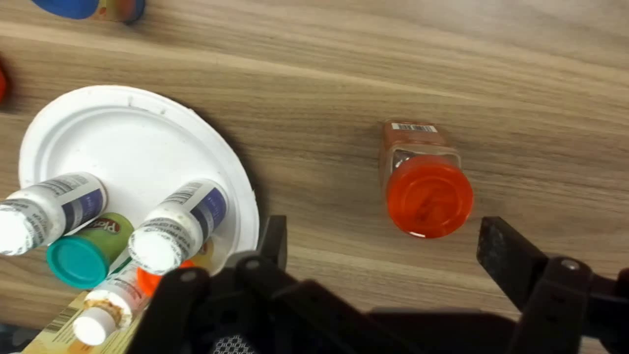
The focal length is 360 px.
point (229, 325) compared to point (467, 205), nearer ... point (229, 325)
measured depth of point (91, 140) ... 0.31m
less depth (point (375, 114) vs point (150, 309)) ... point (150, 309)
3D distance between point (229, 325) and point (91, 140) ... 0.27m
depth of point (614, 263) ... 0.31m
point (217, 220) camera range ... 0.30m
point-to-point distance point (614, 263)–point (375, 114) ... 0.24m
